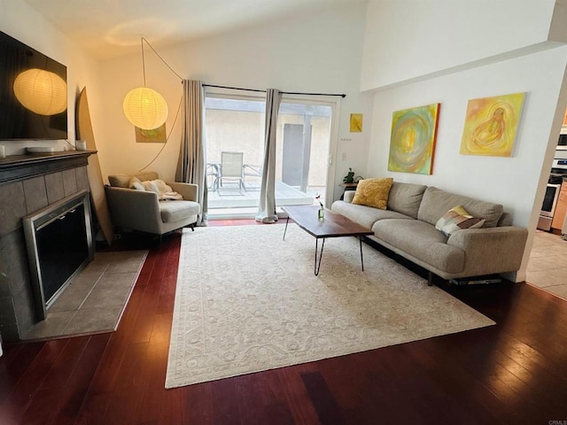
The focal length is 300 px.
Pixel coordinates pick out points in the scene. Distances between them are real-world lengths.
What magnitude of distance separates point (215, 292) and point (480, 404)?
6.51ft

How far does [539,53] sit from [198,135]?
13.1ft

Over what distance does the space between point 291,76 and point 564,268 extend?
4423mm

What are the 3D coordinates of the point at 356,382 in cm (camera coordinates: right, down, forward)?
(42, 98, 173)

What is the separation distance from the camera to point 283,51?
4.66 m

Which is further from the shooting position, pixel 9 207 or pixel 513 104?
pixel 513 104

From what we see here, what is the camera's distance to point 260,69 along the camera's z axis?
15.2 ft

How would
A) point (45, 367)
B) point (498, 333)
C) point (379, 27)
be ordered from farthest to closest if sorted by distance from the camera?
1. point (379, 27)
2. point (498, 333)
3. point (45, 367)

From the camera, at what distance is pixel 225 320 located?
7.34ft

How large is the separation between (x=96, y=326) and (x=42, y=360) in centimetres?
36

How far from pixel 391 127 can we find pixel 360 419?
170 inches

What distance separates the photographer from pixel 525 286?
118 inches

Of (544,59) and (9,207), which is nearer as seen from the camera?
(9,207)

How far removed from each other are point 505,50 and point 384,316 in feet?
8.96

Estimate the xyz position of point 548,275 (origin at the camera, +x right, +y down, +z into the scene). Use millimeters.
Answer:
(2894, 691, 3246)

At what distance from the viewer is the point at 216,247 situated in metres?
3.70

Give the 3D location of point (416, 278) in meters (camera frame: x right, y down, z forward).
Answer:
(1.38, 0.68, 3.07)

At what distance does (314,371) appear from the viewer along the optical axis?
179cm

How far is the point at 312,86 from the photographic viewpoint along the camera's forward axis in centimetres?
490

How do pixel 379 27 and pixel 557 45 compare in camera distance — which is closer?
pixel 557 45

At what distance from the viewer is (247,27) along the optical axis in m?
4.38

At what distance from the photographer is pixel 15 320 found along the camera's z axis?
1.91 m

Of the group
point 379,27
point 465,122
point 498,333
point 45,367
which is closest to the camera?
point 45,367
